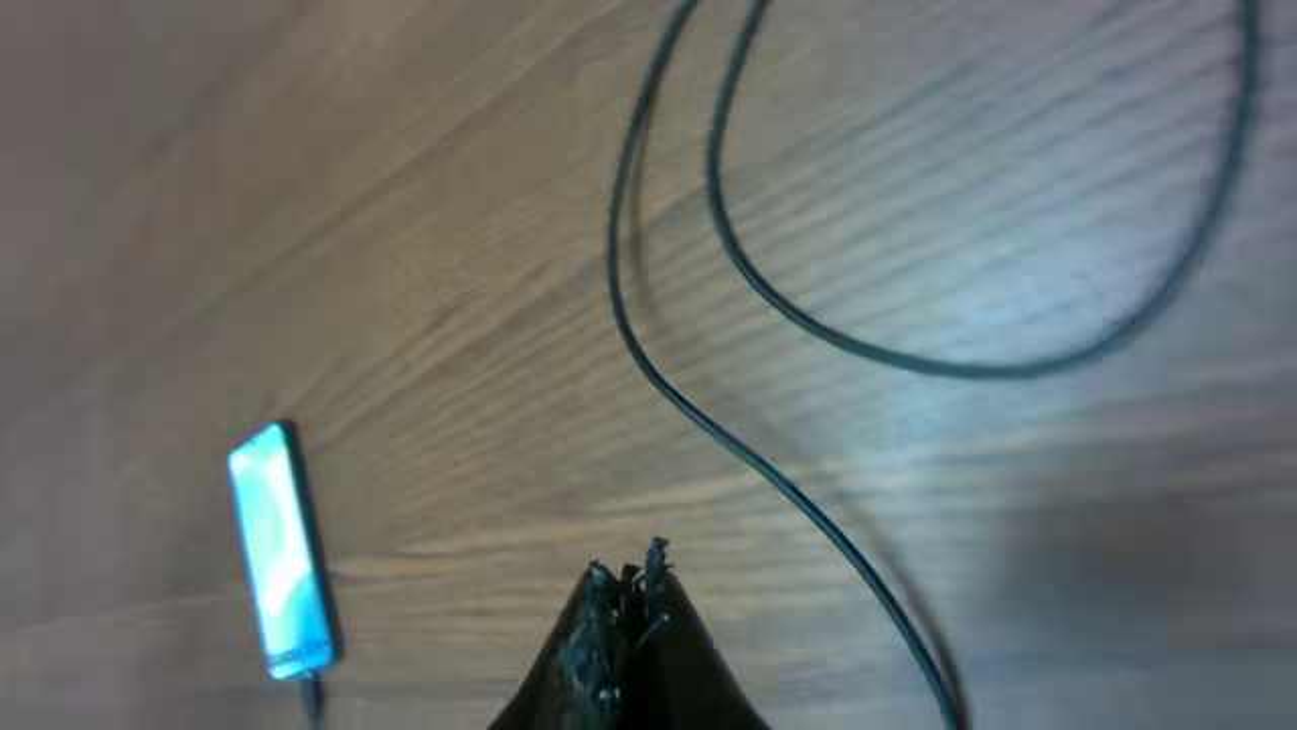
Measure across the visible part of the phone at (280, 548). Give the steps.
Actual span: about 16.0 cm
Opposite edges: (256, 432), (307, 674)
Span in the image = sqrt((307 - 256)^2 + (674 - 432)^2) = 247 px
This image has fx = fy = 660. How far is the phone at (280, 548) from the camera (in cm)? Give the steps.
Depth = focal length * actual span / span in the image = 660 * 16.0 / 247 = 42.8 cm
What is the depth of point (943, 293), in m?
0.228
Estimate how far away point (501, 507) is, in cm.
33.4
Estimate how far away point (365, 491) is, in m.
0.394
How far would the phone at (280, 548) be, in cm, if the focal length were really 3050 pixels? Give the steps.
Depth = focal length * actual span / span in the image = 3050 * 16.0 / 247 = 197.6 cm
